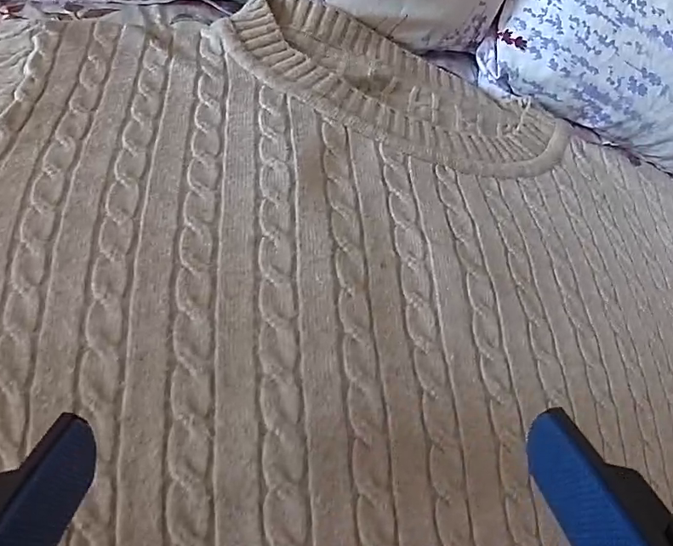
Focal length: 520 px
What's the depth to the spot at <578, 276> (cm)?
23.8 cm from the camera.
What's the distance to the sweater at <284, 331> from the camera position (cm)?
Depth: 17.0 cm.
